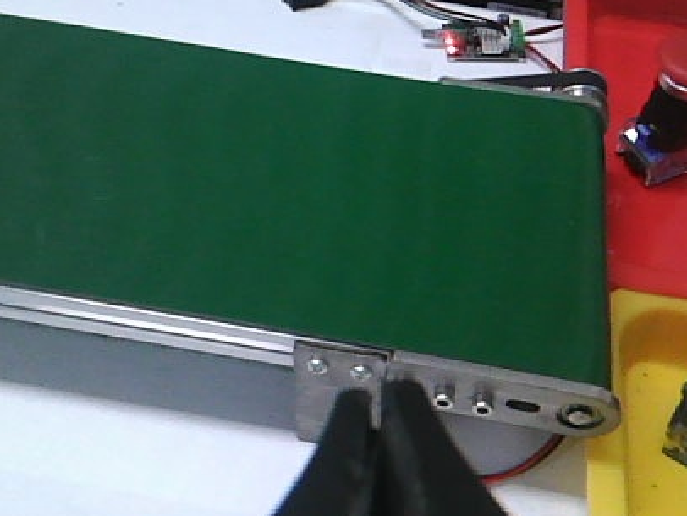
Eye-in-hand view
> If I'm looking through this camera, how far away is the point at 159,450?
33.9 centimeters
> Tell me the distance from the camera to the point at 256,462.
33.7 centimeters
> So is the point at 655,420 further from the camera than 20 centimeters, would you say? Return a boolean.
true
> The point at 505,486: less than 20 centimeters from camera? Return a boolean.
false
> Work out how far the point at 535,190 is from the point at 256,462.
15.7 centimeters
